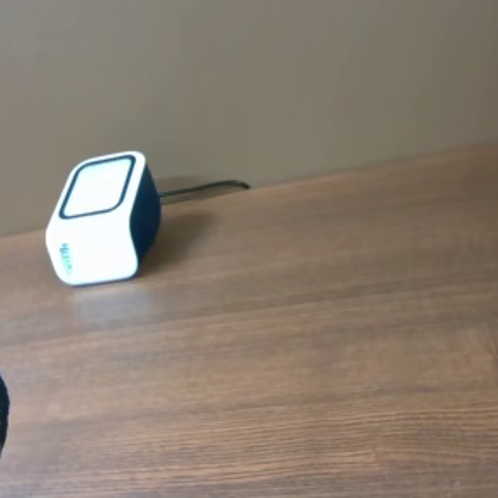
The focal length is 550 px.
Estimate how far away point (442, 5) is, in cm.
53.9
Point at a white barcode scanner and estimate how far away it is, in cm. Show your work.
Location: (104, 221)
Endpoints: (49, 228), (161, 209)
Size in the image = √((161 - 49)² + (228 - 209)²) = 114 px
Actual size ≈ 11.5 cm
Distance from the camera = focal length · actual size / size in the image = 550 · 11.5 / 114 = 55.5 cm
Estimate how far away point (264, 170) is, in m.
0.639
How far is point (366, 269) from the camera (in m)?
0.445
